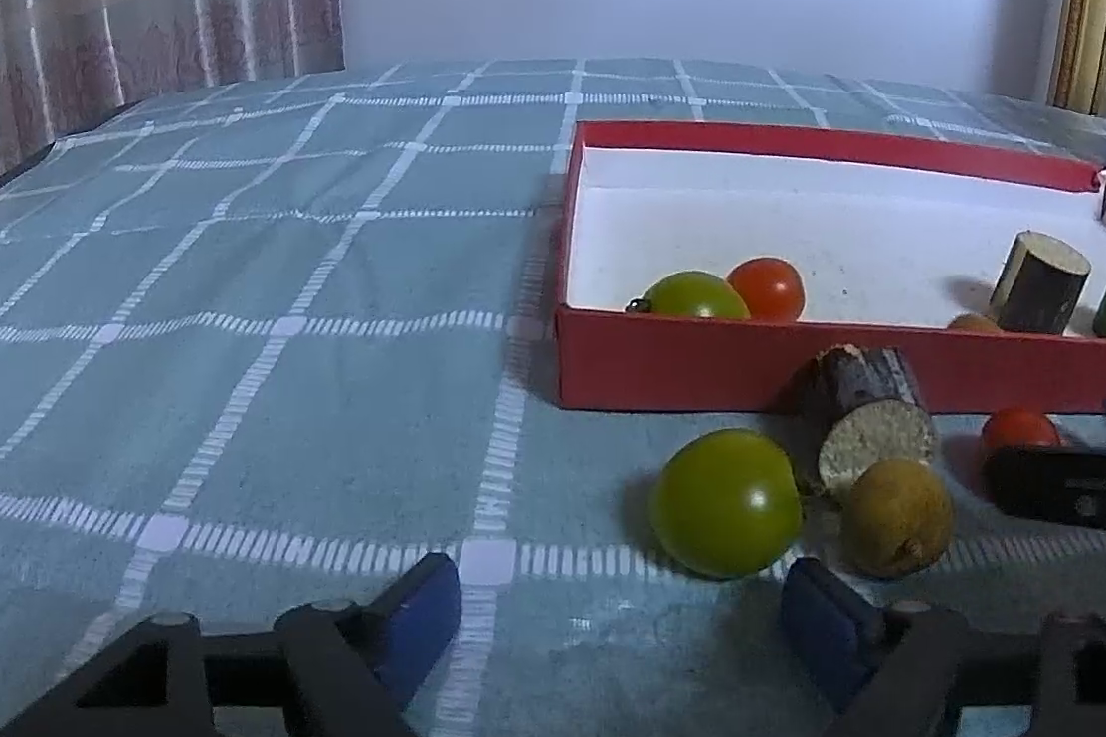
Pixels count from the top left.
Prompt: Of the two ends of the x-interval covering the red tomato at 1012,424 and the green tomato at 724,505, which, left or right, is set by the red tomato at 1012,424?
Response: right

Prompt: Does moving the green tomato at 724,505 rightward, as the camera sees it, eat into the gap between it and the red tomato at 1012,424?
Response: yes

